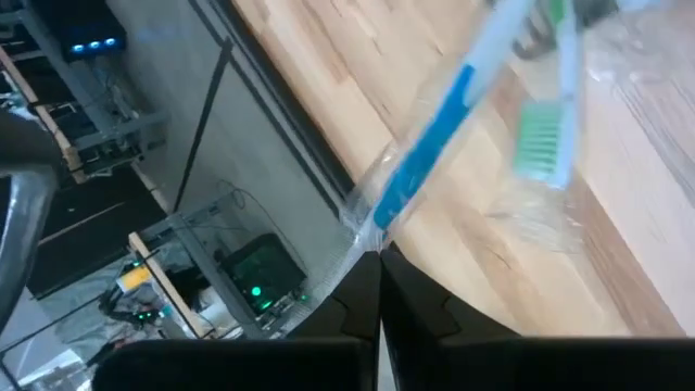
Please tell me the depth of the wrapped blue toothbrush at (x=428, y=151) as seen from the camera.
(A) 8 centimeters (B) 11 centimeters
(B)
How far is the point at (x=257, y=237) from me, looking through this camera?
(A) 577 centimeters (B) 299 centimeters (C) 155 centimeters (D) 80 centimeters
(B)
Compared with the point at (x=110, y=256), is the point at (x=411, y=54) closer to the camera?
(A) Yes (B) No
(A)
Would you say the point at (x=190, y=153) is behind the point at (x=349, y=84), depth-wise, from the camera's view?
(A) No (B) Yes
(B)
